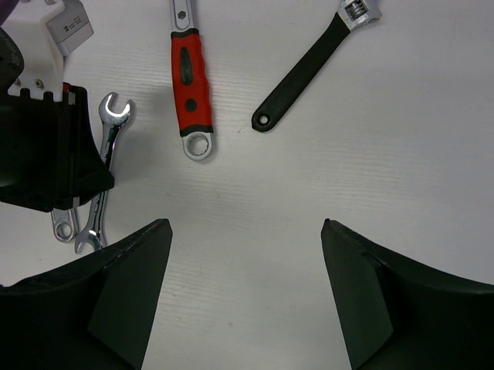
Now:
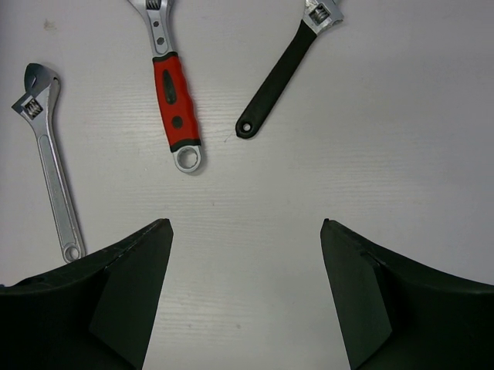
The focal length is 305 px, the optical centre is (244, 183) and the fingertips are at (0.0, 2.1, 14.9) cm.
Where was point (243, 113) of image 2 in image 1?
[262, 105]
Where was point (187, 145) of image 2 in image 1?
[198, 131]
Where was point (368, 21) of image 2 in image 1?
[406, 23]
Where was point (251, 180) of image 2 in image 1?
[261, 176]
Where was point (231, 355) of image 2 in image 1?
[219, 352]
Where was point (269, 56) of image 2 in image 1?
[297, 47]
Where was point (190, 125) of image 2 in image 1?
[204, 110]
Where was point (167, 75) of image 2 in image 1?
[185, 53]
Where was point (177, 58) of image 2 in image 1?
[197, 36]
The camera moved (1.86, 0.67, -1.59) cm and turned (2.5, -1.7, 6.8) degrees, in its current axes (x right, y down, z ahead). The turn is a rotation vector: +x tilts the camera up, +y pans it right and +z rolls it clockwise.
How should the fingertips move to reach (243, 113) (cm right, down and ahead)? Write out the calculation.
Match in image 1: (262, 105)
Lens distortion: small
With the camera's turn undone = (262, 105) rotated by (-2.5, 1.7, -6.8) degrees = (262, 117)
Parallax in x = 262 - 243 = 19 px
Pixels from centre = 262 - 244 = 18 px
Depth = (focal length * move right - pixels from centre * move ahead) / parallax = (305 * 1.86 - 18 * (-1.59)) / 19 = (567.3 - (-28.62)) / 19 = 595.92 / 19 = 31.4 cm
Right of the camera = (x - centre x) * depth / focal length = (243 - 244) * 31.4 / 305 = -0.1 cm
Down from the camera = (y - centre y) * depth / focal length = (113 - 183) * 31.4 / 305 = -7.2 cm
From the fingertips = (right, down, depth) - fingertips = (-0.1, -7.2, 31.4) - (0.0, 2.1, 14.9) = (-0.1, -9.3, 16.5) cm
Between the fingers? no
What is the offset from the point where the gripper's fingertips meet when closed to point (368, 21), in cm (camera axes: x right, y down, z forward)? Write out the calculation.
Match in image 1: (406, 23)
Lens distortion: small
With the camera's turn undone = (406, 23) rotated by (-2.5, 1.7, -6.8) degrees = (395, 19)
Parallax in x = 395 - 368 = 27 px
Pixels from centre = 395 - 244 = 151 px
Depth = (focal length * move right - pixels from centre * move ahead) / parallax = (305 * 1.86 - 151 * (-1.59)) / 27 = (567.3 - (-240.09)) / 27 = 807.39 / 27 = 29.9 cm
Right of the camera ~ 12.3 cm
Down from the camera ~ -16.2 cm
From the fingertips = (right, down, depth) - fingertips = (12.3, -16.2, 29.9) - (0.0, 2.1, 14.9) = (12.3, -18.3, 15.0) cm
Between the fingers? no
